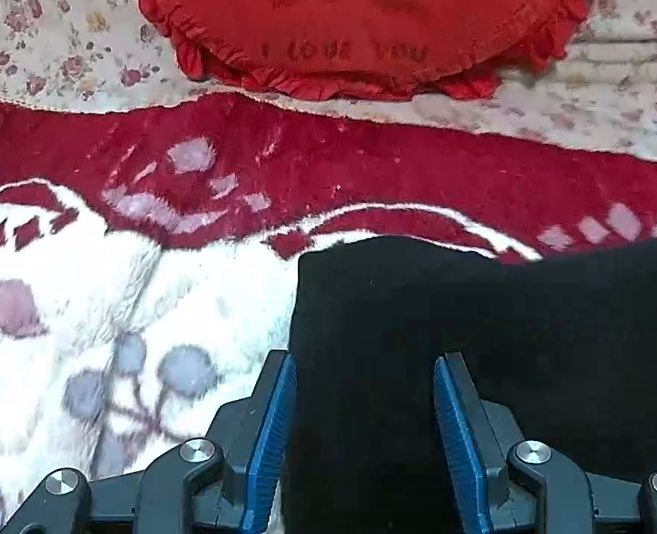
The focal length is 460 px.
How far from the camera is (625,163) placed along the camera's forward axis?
27.8 centimetres

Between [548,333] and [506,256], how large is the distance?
0.091 m

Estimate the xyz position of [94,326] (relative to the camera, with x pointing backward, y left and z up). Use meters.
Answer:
(-0.190, 0.107, -0.027)

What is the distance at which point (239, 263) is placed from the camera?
0.222 metres

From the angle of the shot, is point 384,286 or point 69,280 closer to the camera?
point 384,286

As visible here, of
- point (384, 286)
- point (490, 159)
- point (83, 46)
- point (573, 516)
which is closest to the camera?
point (573, 516)

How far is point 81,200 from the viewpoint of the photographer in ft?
0.836

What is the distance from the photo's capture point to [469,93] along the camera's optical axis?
38.9 centimetres

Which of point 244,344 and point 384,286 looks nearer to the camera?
point 384,286

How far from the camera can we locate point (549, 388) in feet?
0.437

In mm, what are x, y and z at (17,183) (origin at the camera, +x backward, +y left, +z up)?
(-276, 227, 58)

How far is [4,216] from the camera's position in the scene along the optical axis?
0.254m

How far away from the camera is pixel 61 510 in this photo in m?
0.063

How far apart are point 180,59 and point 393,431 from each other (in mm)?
393

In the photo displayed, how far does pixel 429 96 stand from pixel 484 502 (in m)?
0.374

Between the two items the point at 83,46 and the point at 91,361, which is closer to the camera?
the point at 91,361

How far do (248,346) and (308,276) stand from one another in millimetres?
45

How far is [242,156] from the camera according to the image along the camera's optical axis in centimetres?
27.1

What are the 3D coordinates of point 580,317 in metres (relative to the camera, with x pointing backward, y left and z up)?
(-0.140, -0.086, -0.018)

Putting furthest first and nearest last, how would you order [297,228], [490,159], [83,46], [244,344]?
[83,46] → [490,159] → [297,228] → [244,344]

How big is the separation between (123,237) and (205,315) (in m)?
0.062

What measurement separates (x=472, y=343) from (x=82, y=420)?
159 mm

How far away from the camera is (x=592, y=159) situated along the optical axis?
0.281m
